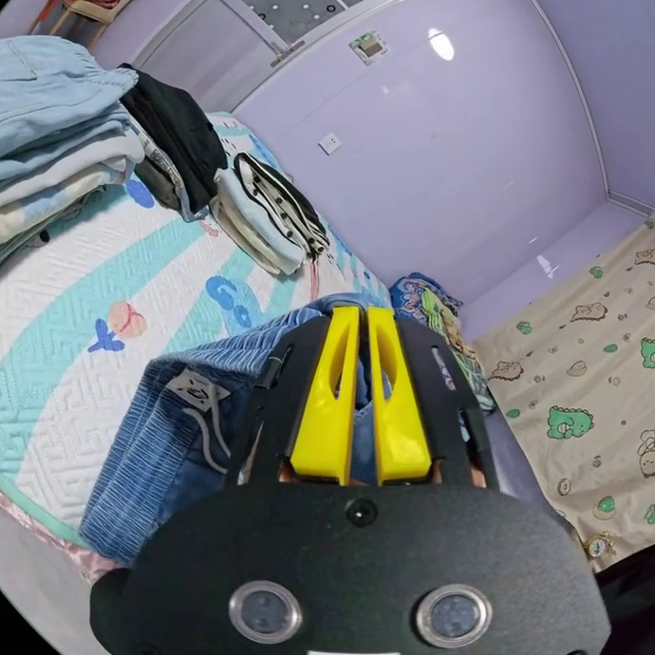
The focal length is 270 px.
Camera-wise, the surface at (x=194, y=189) or the surface at (x=402, y=268), which is closer? Use a full sentence.

When the surface at (x=194, y=189) and the surface at (x=402, y=268) are compared by distance to the camera, the closer is the surface at (x=194, y=189).

Estimate the distance between the camera and the surface at (x=486, y=390). Use a full sentence.

Seen from the camera, the surface at (x=486, y=390) lies at a depth of 1.73 m.

Taking the surface at (x=285, y=516) as the closer one, how much farther is the surface at (x=483, y=168)? Use a full sentence.

Measured from the camera, the surface at (x=483, y=168) sits behind the surface at (x=285, y=516) by 1.64 m.

In this picture, how far from the camera is the surface at (x=397, y=129)? Use a full sentence.

From the lens, the surface at (x=397, y=129) is about 1.56 m away.

Find the depth of the surface at (x=206, y=171). Use a full sentence.

Looking through the camera, the surface at (x=206, y=171) is about 0.61 m away.

Judging from the image, how far is the surface at (x=402, y=268) from the surface at (x=486, y=390)? Use a full sentence.

From the surface at (x=402, y=268) to the surface at (x=486, y=390) it is 1.25 m.

What's the length of the vector from the surface at (x=397, y=129) to the surface at (x=285, y=516)? Reply in plain English.

Straight-line distance, the surface at (x=397, y=129) to the surface at (x=285, y=516): 2.16 m.

